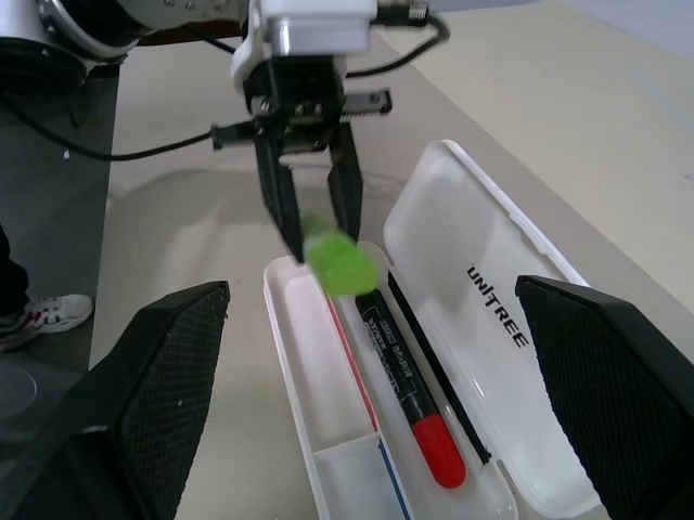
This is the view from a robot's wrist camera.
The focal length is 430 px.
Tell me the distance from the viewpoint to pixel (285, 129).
around 0.212 meters
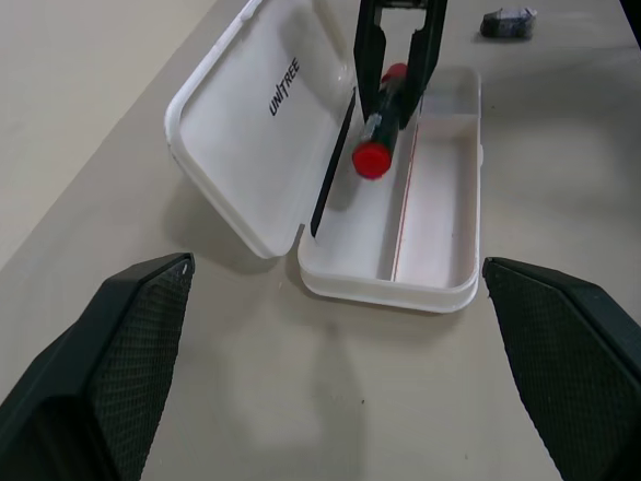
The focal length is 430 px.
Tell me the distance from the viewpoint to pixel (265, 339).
around 0.202 meters
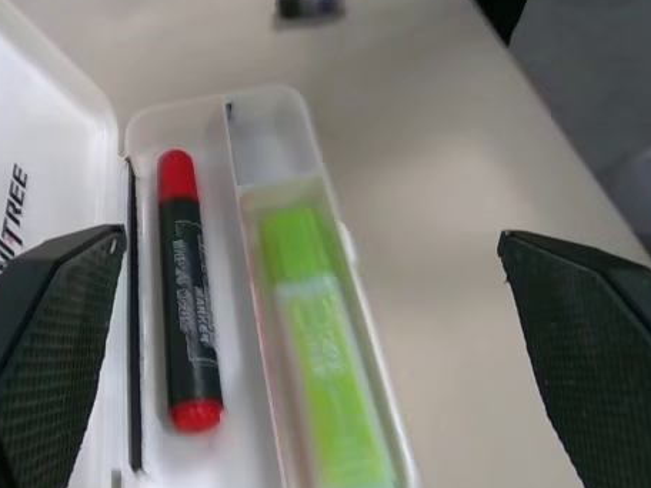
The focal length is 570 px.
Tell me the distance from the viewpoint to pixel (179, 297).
around 0.205 meters
